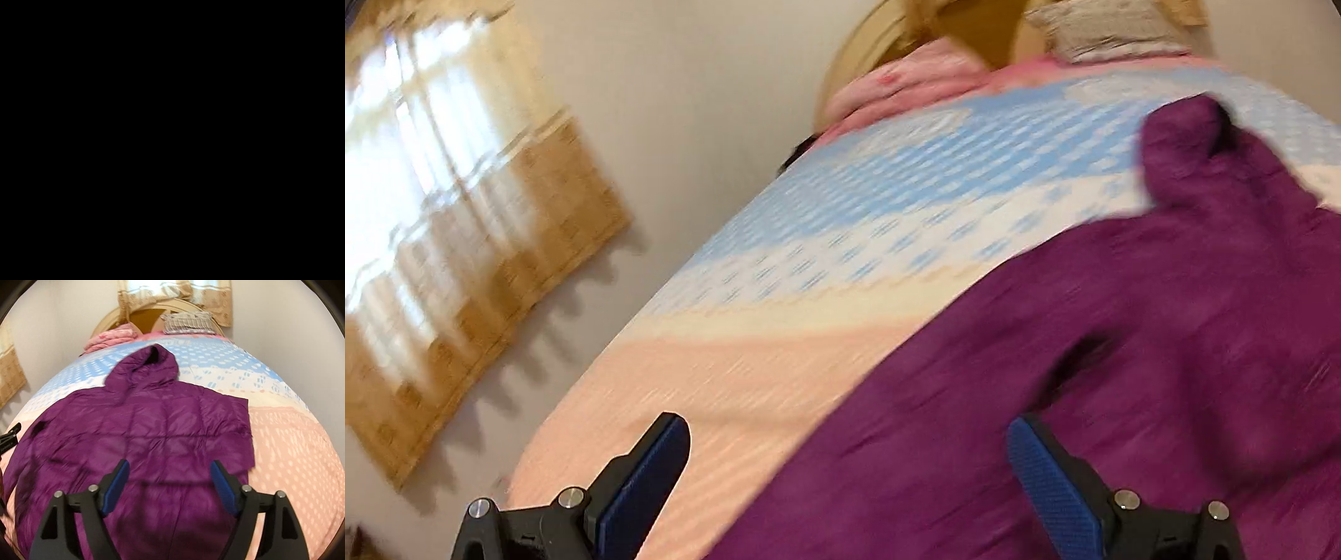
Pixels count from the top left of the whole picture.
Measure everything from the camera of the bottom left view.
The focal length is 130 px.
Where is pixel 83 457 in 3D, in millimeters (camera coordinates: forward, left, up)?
(169, 130, -48)

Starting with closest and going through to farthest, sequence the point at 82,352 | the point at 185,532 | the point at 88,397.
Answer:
the point at 185,532
the point at 88,397
the point at 82,352

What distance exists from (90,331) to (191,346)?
166.9cm

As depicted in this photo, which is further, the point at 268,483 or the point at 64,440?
the point at 64,440

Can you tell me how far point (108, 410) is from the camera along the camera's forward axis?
248 millimetres

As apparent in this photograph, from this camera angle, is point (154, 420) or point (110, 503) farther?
point (154, 420)

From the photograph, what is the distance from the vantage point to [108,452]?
0.579ft

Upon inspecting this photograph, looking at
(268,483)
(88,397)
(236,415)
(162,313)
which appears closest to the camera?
(268,483)

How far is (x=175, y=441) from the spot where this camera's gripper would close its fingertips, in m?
0.055

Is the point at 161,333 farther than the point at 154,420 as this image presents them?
Yes

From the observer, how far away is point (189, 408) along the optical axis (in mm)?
224

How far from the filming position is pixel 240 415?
19.7cm

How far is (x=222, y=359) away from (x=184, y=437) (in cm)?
46.5

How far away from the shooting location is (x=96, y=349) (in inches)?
40.20

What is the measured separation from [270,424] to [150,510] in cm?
25.9

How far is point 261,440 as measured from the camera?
0.187 metres

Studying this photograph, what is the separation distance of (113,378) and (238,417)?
0.351 m

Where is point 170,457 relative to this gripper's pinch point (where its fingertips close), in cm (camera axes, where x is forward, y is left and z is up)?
(3.3, -0.1, -0.3)

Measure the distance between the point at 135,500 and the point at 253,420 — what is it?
24.7 centimetres

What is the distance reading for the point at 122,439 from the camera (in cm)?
19.2

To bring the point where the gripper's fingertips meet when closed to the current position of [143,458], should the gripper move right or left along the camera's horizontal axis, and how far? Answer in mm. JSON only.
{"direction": "left", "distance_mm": 34}

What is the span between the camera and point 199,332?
1.072m

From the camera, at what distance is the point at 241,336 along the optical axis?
1.242m

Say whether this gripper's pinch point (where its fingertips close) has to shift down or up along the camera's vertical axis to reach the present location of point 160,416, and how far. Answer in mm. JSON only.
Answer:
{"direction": "up", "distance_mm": 54}

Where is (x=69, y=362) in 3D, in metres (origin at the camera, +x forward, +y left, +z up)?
(1.600, 1.716, 1.120)

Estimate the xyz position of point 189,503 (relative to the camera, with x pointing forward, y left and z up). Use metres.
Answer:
(0.124, -0.022, -0.083)

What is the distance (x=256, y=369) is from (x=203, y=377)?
0.900 feet
